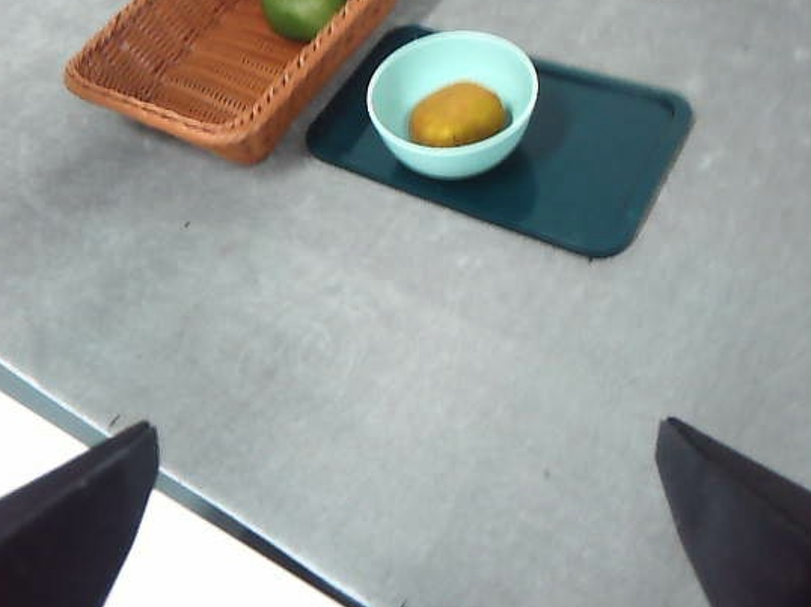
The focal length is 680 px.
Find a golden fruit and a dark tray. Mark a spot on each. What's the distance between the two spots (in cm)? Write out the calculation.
Golden fruit: pixel (459, 113), depth ≈ 47.4 cm
Dark tray: pixel (600, 158), depth ≈ 49.7 cm
Gap across the image ≈ 10.9 cm
Depth gap = 49.7 - 47.4 = 2.3 cm
Straight-line distance = √(gap across the image² + depth gap²) = √(10.9² + 2.3²) = 11.1 cm
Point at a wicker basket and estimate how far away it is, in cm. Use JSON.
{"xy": [213, 62], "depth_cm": 60.8}
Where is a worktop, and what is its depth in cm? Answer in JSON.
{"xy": [486, 371], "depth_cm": 42.5}
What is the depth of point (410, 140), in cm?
50.4
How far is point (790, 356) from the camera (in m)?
0.40
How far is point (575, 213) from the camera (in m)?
0.47
